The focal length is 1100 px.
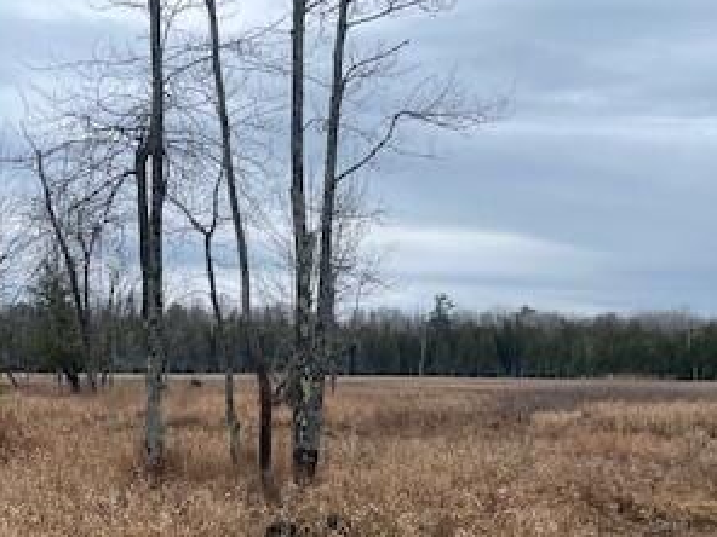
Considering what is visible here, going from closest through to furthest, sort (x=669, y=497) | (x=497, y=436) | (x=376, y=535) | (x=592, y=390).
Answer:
(x=376, y=535)
(x=669, y=497)
(x=497, y=436)
(x=592, y=390)

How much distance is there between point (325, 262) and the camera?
45.4ft

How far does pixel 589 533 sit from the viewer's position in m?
10.6

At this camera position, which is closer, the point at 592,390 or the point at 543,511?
the point at 543,511

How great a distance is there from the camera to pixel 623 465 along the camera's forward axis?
1575cm

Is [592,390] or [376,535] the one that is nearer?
[376,535]

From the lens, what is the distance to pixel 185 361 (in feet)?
217

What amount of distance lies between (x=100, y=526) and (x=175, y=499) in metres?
1.96

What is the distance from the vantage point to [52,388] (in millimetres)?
40329

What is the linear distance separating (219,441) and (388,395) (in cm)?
1846

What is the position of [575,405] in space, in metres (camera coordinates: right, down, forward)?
(6.32, 4.00, 31.86)

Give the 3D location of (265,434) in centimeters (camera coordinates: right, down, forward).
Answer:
(-115, 206, 1354)

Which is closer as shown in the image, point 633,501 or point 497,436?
point 633,501

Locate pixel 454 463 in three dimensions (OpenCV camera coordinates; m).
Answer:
(1.26, 2.57, 14.35)

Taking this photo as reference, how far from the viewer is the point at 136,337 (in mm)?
53245

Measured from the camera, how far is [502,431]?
21.9 meters

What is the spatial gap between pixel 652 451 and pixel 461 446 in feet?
10.1

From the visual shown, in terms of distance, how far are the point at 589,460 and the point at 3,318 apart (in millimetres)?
33677

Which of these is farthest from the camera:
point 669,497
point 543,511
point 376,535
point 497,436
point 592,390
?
point 592,390

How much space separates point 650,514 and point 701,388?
118 feet

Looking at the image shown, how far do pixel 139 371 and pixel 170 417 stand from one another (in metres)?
36.7

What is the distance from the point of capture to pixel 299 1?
13.6 m

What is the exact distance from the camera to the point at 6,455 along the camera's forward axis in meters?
14.1
